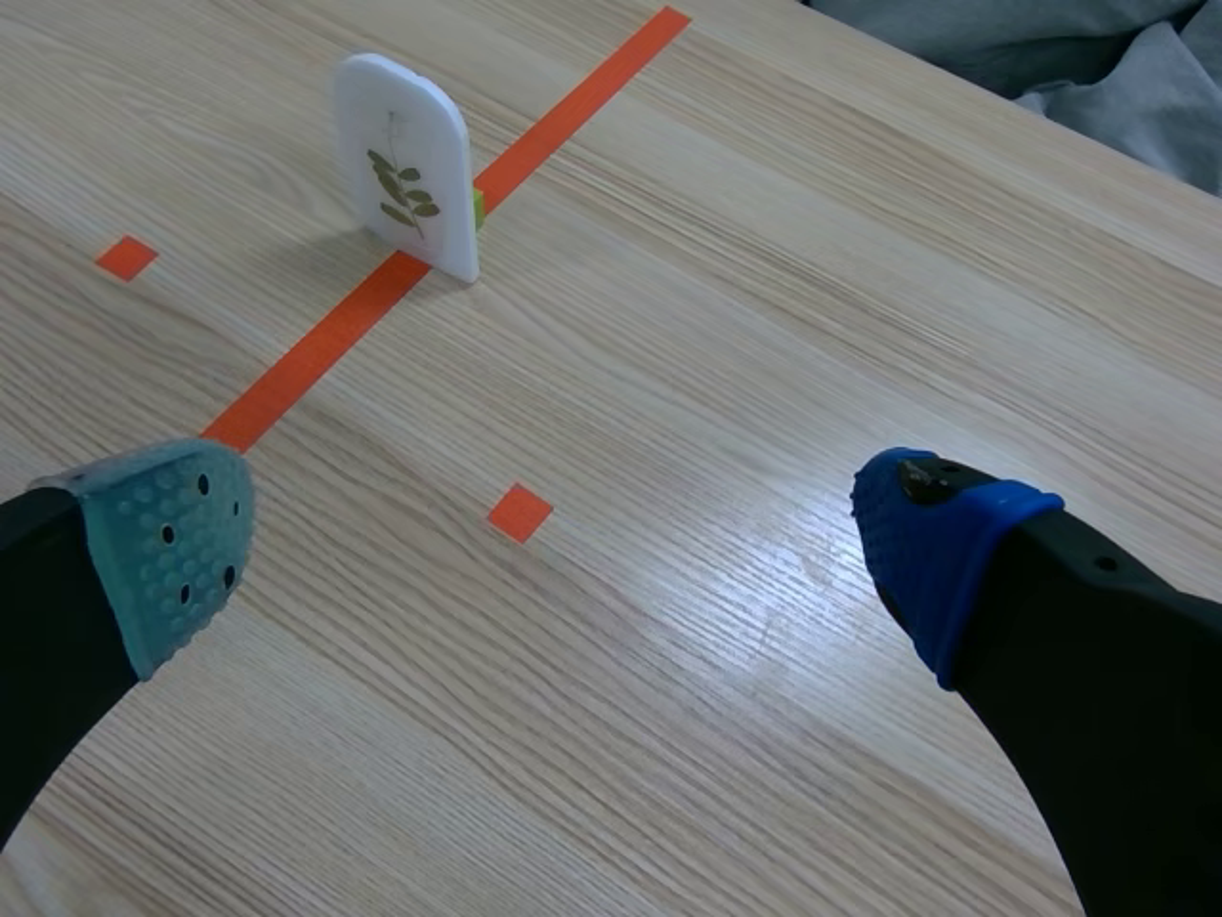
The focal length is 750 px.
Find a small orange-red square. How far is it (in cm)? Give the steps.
Position in the image: (520, 514)
Edges: (505, 531), (533, 495)
Size in pixels = sqrt((533 - 505)^2 + (531 - 495)^2) = 46 px
Physical size ≈ 1.9 cm
Distance = focal length * physical size / size in pixels = 750 * 1.9 / 46 = 31.0 cm
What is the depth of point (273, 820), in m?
0.246
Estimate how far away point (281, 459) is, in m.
0.303
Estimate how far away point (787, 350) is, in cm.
36.2
